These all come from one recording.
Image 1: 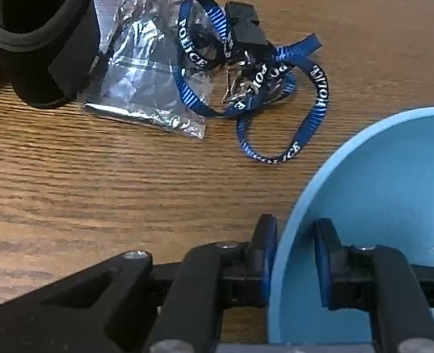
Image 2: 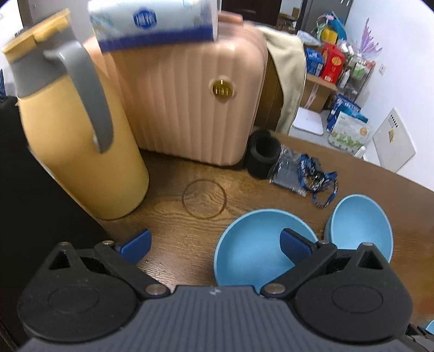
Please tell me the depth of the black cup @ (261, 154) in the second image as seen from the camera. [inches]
14.1 inches
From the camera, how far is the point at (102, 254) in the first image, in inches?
8.2 inches
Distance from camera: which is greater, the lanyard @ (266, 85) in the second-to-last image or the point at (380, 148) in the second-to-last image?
The lanyard @ (266, 85) in the second-to-last image
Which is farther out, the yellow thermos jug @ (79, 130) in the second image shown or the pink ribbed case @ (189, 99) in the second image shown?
The pink ribbed case
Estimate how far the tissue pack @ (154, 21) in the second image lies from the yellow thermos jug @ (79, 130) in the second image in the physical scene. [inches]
5.2 inches
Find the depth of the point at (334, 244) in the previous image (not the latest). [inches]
4.5 inches
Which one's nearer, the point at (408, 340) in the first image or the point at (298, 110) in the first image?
The point at (408, 340) in the first image
